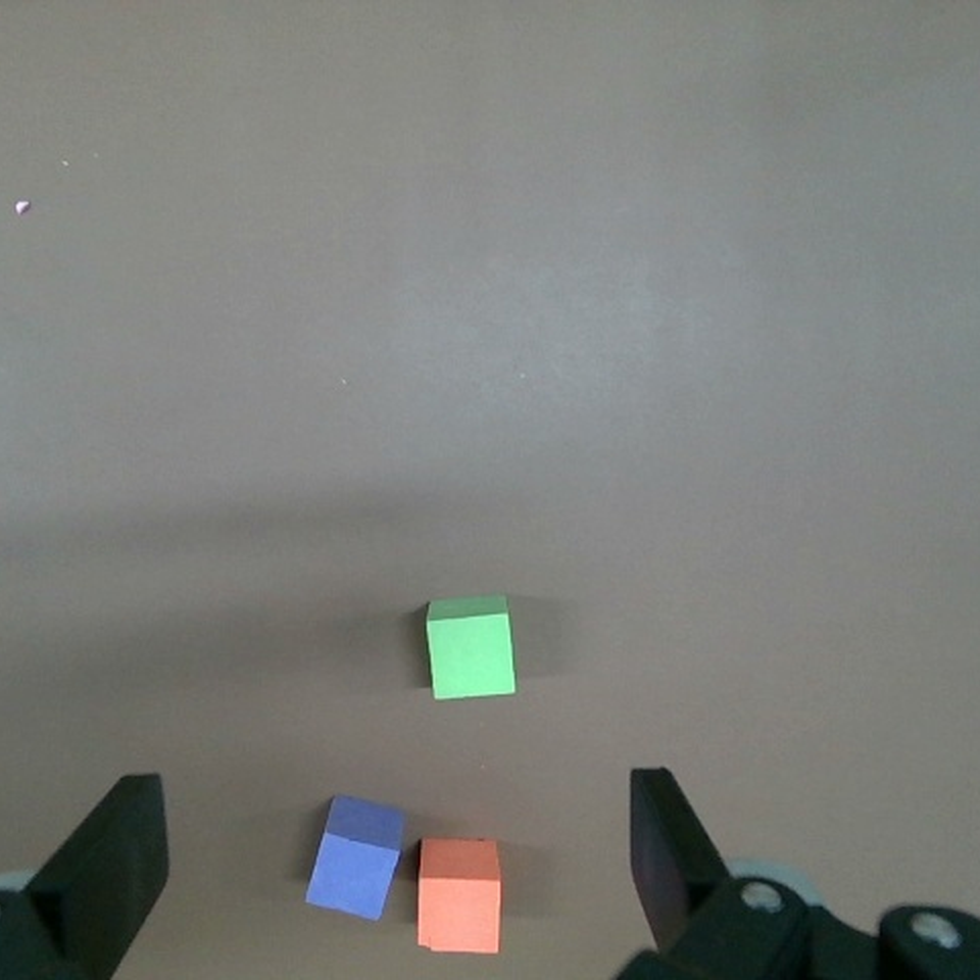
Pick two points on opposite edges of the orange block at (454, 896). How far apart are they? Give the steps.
Actual size ≈ 6.0 cm
Edges: (419, 896), (499, 896)
Size in the image = 499 − 419 = 80 px
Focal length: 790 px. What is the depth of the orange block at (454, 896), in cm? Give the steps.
Depth = focal length × actual size / size in the image = 790 × 6.0 / 80 = 59.2 cm
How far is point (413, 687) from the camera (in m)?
0.632
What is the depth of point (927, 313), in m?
0.610
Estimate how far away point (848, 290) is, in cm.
60.7
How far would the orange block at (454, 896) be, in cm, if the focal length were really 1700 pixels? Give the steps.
Depth = focal length × actual size / size in the image = 1700 × 6.0 / 80 = 127.5 cm
